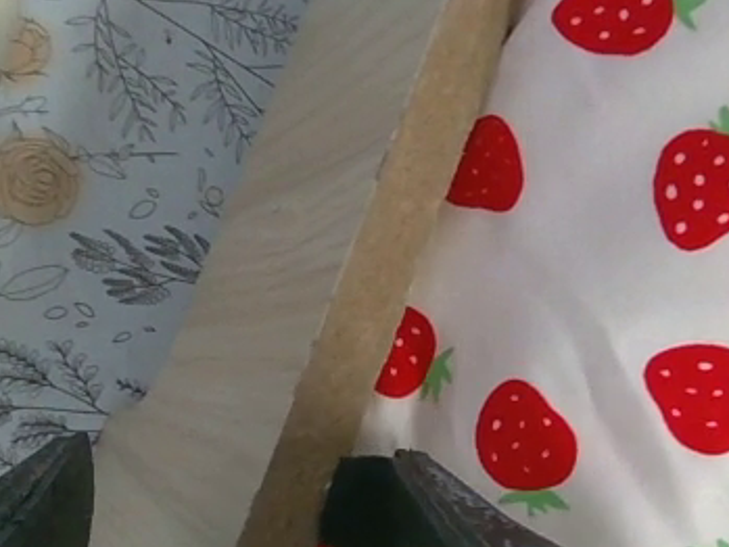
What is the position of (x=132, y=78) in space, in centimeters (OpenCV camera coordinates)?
(-7.2, -6.0, 27.8)

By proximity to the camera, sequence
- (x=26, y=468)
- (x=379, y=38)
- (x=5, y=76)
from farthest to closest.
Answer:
(x=5, y=76) > (x=379, y=38) > (x=26, y=468)

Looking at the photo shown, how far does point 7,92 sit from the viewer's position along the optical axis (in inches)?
10.32

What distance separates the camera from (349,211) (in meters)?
0.146

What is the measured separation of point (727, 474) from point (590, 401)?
0.069 ft

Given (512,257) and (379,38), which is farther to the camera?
(379,38)

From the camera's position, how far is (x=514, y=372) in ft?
0.449

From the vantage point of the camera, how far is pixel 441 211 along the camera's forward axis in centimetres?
14.9

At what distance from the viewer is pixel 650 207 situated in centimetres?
13.5

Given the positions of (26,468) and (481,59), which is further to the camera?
(481,59)

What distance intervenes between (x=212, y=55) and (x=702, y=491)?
21.1cm

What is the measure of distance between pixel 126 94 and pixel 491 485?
190mm

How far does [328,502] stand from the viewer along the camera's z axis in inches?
5.53

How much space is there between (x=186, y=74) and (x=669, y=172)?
0.187 m

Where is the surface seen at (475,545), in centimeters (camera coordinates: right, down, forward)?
(1.2, 3.0, 9.8)

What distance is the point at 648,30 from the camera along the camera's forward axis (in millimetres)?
139

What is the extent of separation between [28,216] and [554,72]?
0.574 feet

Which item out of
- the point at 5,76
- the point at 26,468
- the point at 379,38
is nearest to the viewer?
the point at 26,468

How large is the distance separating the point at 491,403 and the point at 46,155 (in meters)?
0.180

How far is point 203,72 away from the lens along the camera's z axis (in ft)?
0.944

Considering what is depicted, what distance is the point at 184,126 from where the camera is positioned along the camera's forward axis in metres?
0.284

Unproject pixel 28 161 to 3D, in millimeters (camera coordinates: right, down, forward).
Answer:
(-101, -34, 263)
